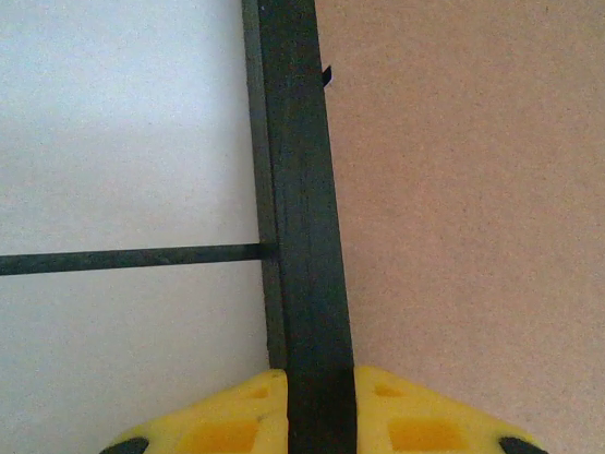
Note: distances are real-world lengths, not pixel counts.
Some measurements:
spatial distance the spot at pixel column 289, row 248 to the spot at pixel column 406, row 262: 41mm
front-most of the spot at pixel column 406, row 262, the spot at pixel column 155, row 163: The spot at pixel column 155, row 163
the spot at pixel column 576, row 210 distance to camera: 148mm
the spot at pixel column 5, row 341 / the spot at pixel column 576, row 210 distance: 169mm
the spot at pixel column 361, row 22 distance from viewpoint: 131mm
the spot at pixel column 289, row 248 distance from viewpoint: 93mm
